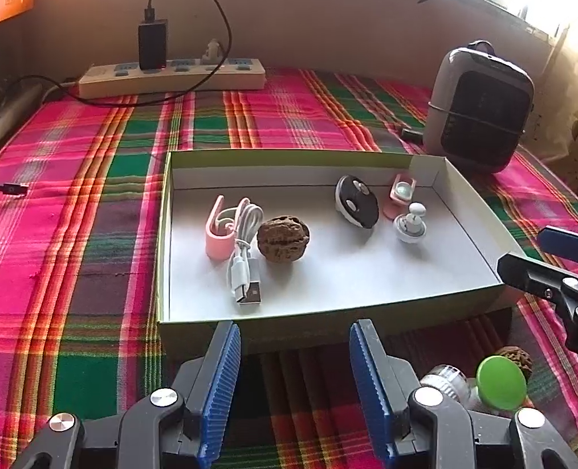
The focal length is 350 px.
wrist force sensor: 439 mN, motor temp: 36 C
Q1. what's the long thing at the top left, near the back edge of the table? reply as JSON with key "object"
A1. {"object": "power strip"}

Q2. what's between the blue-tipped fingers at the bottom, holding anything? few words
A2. nothing, gripper is empty

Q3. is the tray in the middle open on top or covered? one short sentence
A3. The tray is open on top.

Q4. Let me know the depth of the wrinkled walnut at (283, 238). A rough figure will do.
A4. Estimated at 21 centimeters.

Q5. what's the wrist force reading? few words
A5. 439 mN

